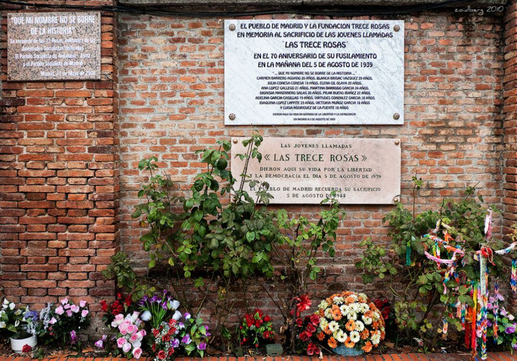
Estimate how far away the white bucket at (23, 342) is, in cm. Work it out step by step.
Edges: (10, 346), (37, 342)
Actual size ≈ 26.1 cm
Size in pixels = √((37 - 10)² + (346 - 342)²) = 27 px
Focal length ≈ 390 px
Distance from the camera = focal length × actual size / size in pixels = 390 × 26.1 / 27 = 377.0 cm
